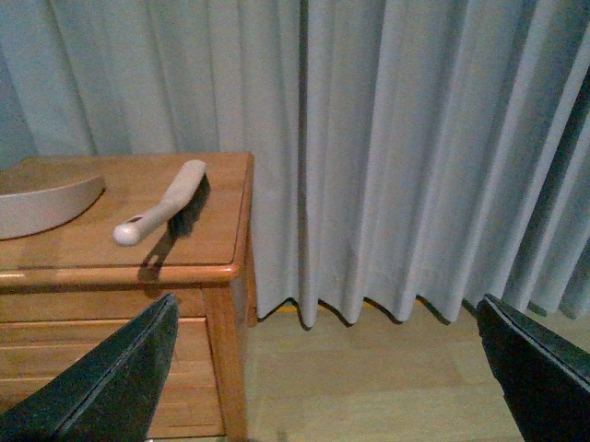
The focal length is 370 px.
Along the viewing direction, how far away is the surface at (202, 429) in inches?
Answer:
Approx. 25.6 in.
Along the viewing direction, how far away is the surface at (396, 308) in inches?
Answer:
Approx. 40.9 in.
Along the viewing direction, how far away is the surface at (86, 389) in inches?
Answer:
Approx. 2.6 in.
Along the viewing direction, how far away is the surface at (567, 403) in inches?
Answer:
Approx. 2.8 in.
